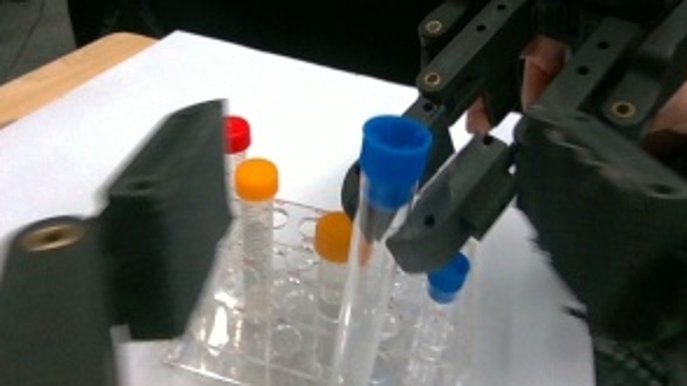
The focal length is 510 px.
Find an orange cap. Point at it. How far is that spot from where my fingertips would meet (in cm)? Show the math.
Where the fingertips would meet: at (370, 153), depth ≈ 11.4 cm
Orange cap: at (332, 237), depth ≈ 21.2 cm
Forward = object depth - fingertip depth = 21.2 - 11.4 = 9.8 cm
Right of the fingertips ≈ -0.7 cm
Down from the fingertips ≈ 4.2 cm
Distance = √(forward² + right² + down²) = √(9.8² + (-0.7)² + 4.2²) = 10.7 cm
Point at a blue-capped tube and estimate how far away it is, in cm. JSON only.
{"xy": [393, 136], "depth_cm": 12.9}
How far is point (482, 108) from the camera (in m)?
0.184
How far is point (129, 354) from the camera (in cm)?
28.7
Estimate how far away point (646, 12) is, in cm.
15.0
